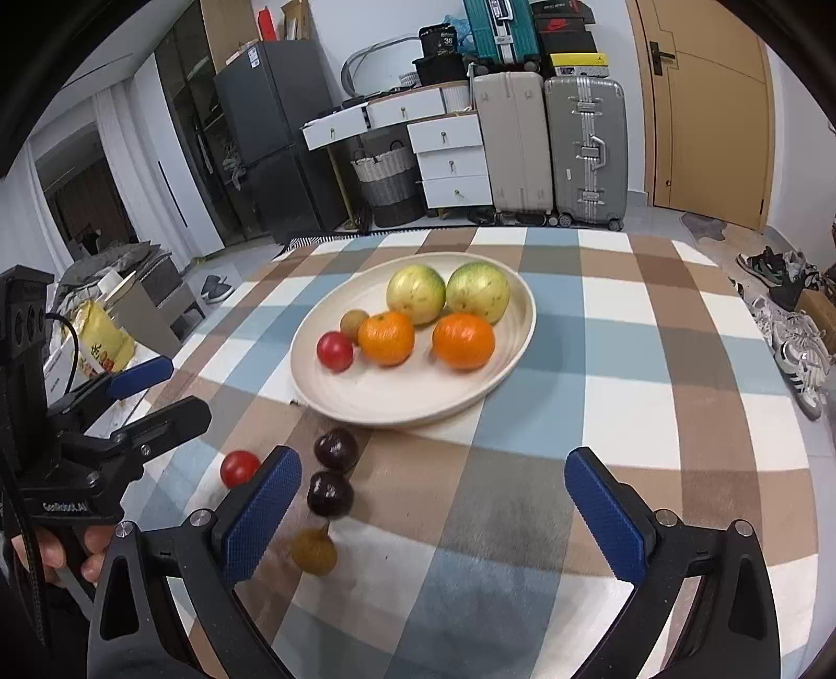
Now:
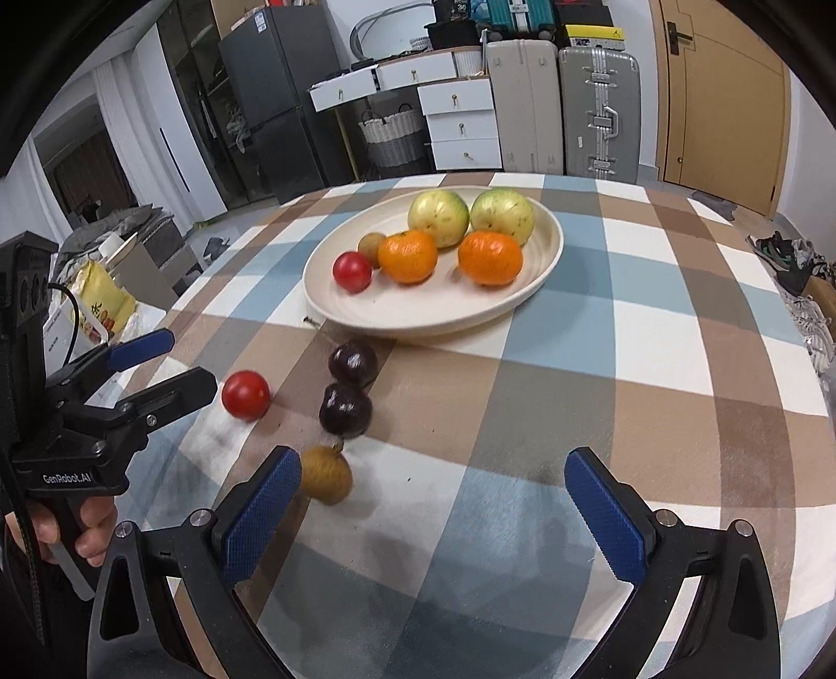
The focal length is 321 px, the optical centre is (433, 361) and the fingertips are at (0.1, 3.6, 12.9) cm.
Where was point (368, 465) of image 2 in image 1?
[351, 545]
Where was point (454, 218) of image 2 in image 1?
[430, 297]
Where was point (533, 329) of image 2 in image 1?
[504, 412]
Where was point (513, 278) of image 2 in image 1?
[485, 360]
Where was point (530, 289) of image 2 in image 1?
[502, 375]
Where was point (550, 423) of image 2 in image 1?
[514, 507]
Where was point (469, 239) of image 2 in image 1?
[443, 324]
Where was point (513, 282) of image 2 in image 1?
[486, 364]
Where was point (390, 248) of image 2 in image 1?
[368, 333]
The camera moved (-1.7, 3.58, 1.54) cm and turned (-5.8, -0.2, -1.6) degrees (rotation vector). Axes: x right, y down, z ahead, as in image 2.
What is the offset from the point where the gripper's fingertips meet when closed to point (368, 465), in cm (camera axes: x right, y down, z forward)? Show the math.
Same point in image 1: (351, 545)
Lens distortion: too large to triangulate
Depth: about 16.3 cm
Right of the camera: about -3.5 cm
Down from the camera: about 5.6 cm
Offset = (right, down, depth) - fingertips = (-3.5, 5.6, 16.3) - (0.1, 3.6, 12.9) = (-3.6, 2.0, 3.4) cm
Is that point where the fingertips would close? no
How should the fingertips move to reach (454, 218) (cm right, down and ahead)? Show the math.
Same point in image 1: (430, 297)
Lens distortion: too large to triangulate
Depth: about 24.1 cm
Right of the camera: about 1.7 cm
Down from the camera: about -11.5 cm
Offset = (right, down, depth) - fingertips = (1.7, -11.5, 24.1) - (0.1, 3.6, 12.9) = (1.6, -15.1, 11.2) cm
Is that point where the fingertips would close? no
